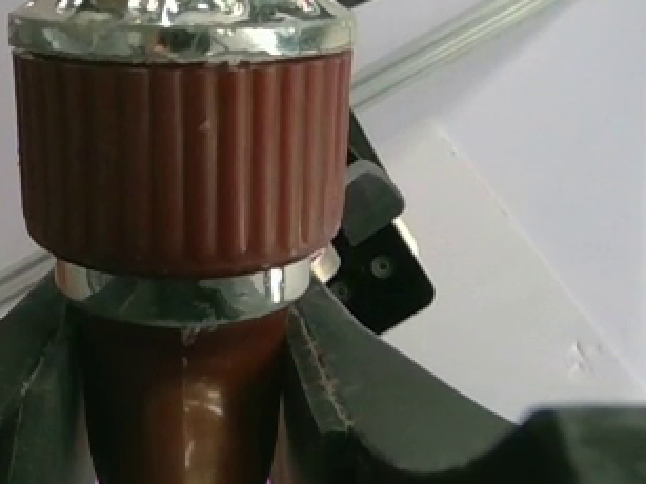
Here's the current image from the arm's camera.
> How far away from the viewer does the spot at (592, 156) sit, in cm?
91.2
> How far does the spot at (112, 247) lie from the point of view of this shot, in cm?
9.3
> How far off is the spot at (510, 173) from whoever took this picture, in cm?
92.2
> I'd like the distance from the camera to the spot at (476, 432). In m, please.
0.078
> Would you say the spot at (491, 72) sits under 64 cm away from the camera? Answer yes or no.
No
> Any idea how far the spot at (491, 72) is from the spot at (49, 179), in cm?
93.3
